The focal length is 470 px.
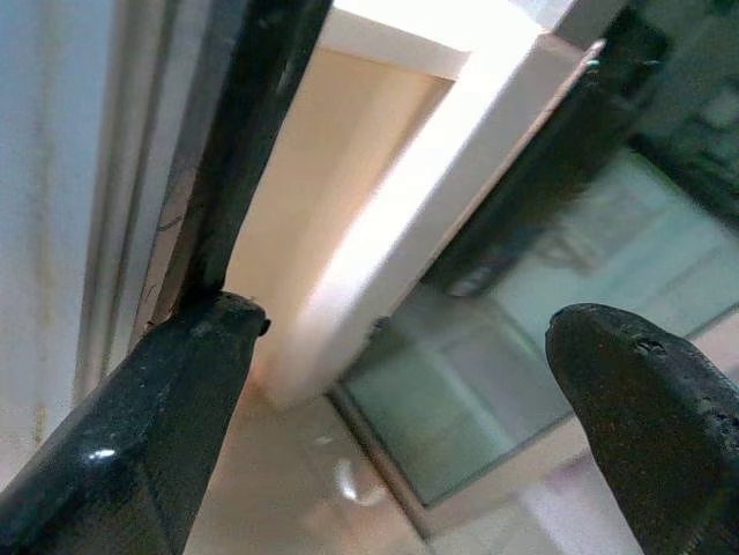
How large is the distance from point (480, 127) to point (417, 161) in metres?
0.08

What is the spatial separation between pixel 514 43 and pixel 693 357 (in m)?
0.49

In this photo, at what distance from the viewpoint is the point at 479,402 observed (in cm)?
114.7

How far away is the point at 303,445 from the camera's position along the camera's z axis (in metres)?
0.91

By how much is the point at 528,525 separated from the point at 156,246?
1.16 m

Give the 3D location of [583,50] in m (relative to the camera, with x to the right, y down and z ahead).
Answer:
(0.249, -0.259, 0.543)

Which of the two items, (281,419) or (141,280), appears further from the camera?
(281,419)

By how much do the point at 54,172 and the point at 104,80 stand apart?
0.067 feet

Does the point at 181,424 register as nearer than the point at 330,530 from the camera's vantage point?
Yes

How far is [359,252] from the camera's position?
66.5 centimetres

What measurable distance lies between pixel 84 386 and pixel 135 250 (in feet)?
0.14

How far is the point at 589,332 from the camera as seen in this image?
3.45 inches

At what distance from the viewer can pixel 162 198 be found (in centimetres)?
7.1

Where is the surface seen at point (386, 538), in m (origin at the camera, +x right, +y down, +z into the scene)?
(0.029, 0.487, 0.851)

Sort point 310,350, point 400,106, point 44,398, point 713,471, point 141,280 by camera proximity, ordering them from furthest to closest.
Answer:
point 310,350
point 400,106
point 44,398
point 141,280
point 713,471

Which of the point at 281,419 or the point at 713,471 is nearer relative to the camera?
the point at 713,471

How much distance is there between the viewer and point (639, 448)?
7.6cm

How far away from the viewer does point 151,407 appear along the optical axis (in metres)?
0.06

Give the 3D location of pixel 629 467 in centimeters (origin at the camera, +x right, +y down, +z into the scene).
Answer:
(4.3, 3.3, 7.7)

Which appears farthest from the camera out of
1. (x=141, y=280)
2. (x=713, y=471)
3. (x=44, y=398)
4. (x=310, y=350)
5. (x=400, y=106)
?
(x=310, y=350)

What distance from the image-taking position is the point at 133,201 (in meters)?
0.07

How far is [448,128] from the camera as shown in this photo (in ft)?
1.74

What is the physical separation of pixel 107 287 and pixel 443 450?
3.312ft
